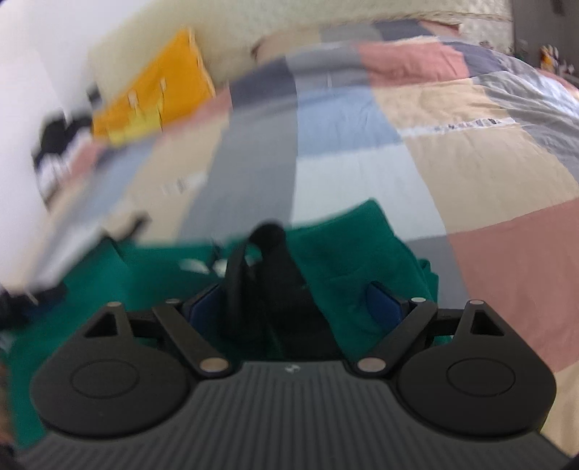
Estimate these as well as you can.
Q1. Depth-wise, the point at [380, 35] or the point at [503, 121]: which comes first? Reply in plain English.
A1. Depth-wise, of the point at [380, 35] and the point at [503, 121], the nearer is the point at [503, 121].

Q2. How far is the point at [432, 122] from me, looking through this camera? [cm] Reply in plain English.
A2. The point at [432, 122] appears at a camera distance of 40.5 cm.

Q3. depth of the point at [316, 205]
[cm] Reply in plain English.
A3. The point at [316, 205] sits 31.8 cm from the camera.

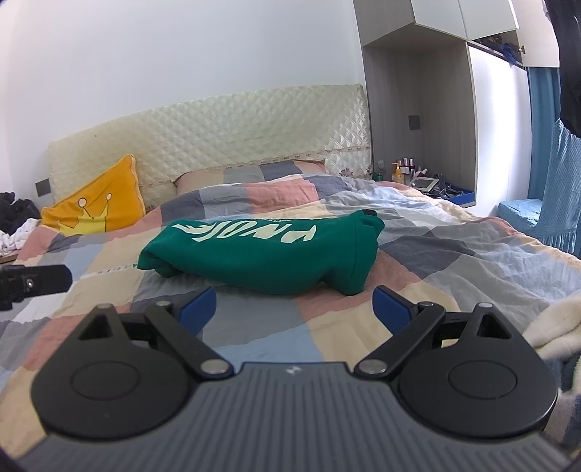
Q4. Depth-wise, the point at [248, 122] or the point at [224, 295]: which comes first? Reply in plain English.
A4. Depth-wise, of the point at [248, 122] and the point at [224, 295], the nearer is the point at [224, 295].

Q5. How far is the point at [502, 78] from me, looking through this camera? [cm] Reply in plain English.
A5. The point at [502, 78] appears at a camera distance of 103.5 cm.

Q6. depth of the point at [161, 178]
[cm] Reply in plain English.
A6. The point at [161, 178] sits 120.8 cm from the camera.

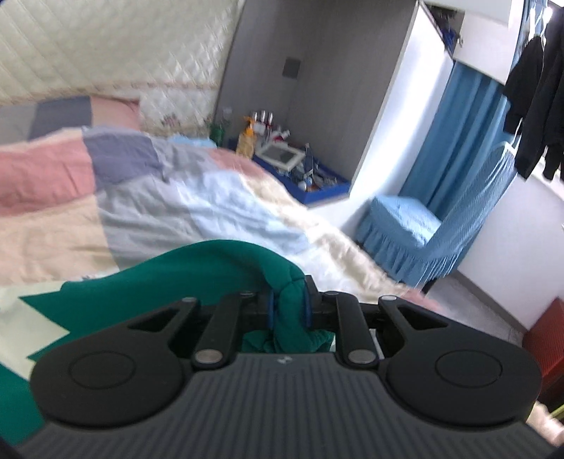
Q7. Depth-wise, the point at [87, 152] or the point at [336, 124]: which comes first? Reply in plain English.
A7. Depth-wise, of the point at [87, 152] and the point at [336, 124], the nearer is the point at [87, 152].

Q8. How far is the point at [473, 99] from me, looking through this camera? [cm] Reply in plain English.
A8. The point at [473, 99] appears at a camera distance of 107.7 cm.

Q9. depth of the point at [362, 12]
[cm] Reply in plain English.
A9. The point at [362, 12] sits 78.5 cm from the camera.

